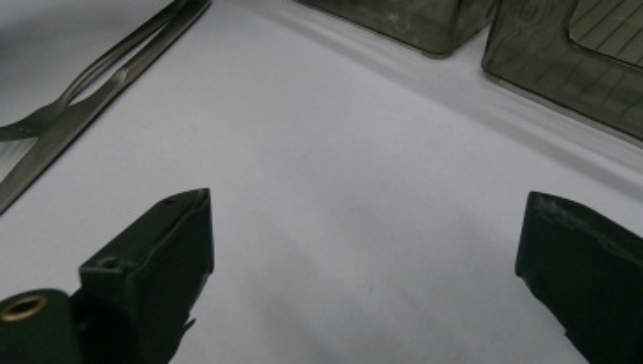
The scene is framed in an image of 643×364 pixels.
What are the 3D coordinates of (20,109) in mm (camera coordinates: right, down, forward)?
(-176, -42, 224)

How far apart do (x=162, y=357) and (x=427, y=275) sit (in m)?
0.095

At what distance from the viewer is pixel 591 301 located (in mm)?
71

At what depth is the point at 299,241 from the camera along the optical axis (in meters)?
0.150

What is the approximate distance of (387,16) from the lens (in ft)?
0.734

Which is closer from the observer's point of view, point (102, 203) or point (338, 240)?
point (338, 240)

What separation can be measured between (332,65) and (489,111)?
0.297 ft

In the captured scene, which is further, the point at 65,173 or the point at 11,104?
the point at 11,104

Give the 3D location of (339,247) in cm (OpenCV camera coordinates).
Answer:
(0.7, 2.5, 14.6)

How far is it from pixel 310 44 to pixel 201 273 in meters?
0.190

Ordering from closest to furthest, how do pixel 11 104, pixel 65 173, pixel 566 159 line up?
pixel 566 159 → pixel 65 173 → pixel 11 104

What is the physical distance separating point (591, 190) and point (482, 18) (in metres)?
0.123

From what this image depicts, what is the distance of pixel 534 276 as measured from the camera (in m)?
0.087

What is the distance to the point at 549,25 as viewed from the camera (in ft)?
0.538

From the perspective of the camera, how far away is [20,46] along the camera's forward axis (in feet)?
0.903

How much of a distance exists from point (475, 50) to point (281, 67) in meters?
0.114

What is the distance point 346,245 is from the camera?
147 millimetres

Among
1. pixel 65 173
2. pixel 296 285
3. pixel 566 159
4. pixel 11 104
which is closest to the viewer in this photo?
pixel 296 285

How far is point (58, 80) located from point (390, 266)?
23.7cm

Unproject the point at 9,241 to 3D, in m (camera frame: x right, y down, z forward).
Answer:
(-0.133, 0.025, 0.163)

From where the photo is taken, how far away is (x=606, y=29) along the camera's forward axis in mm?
217

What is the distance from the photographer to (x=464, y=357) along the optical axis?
0.384 ft

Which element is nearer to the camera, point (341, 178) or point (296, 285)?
point (296, 285)
